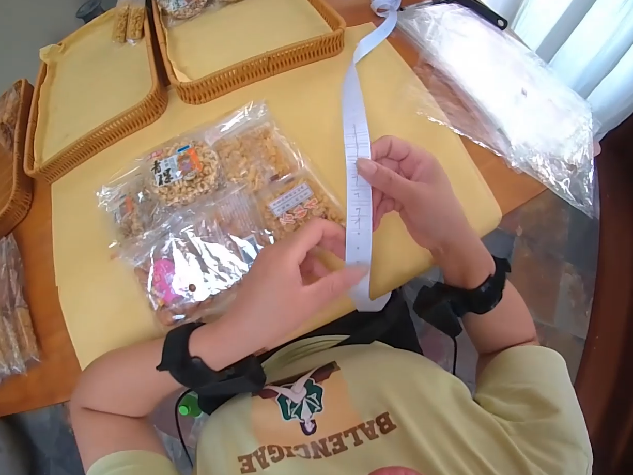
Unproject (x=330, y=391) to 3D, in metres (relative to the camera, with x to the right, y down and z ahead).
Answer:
(0.013, 0.134, 0.253)

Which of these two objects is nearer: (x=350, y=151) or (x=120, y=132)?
(x=350, y=151)

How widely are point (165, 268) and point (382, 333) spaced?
1.014 ft

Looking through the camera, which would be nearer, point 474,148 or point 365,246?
point 365,246

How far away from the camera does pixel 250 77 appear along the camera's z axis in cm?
37.2

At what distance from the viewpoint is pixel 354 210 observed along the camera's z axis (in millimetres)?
249

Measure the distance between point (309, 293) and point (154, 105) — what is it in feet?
1.042

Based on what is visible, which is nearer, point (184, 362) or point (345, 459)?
point (345, 459)

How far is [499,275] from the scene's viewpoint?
0.271 metres

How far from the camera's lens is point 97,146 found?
348mm

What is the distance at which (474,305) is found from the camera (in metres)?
0.289

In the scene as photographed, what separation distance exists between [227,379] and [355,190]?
0.640ft

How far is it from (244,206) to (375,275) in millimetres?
148

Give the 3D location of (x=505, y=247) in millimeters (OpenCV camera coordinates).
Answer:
(692, 39, 1007)

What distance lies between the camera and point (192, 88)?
0.341m

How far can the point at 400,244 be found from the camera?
0.319m

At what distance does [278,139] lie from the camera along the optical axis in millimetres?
338

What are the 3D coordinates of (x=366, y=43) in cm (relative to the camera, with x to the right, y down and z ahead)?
(7.3, -27.2, 38.0)

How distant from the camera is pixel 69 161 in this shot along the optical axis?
0.338 m

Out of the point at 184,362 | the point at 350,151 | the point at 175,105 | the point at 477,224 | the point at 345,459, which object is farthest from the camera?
the point at 175,105

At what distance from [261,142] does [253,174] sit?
38 millimetres

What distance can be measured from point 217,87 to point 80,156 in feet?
0.724

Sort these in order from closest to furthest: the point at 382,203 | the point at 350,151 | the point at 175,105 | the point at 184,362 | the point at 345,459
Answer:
the point at 345,459 → the point at 184,362 → the point at 350,151 → the point at 382,203 → the point at 175,105
